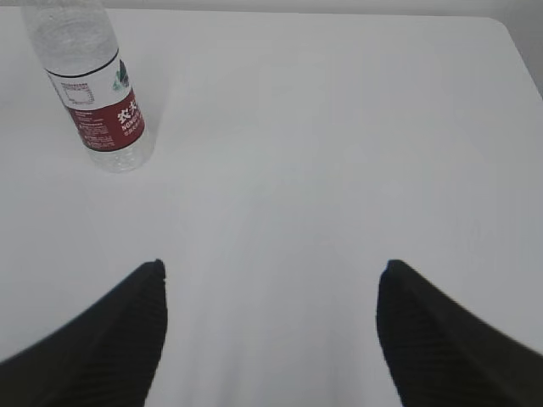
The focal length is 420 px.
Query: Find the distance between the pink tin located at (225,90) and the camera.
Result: Not in frame.
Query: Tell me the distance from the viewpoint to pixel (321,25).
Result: Approximately 59.1 centimetres.
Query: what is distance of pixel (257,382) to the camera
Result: Approximately 30.4 centimetres.
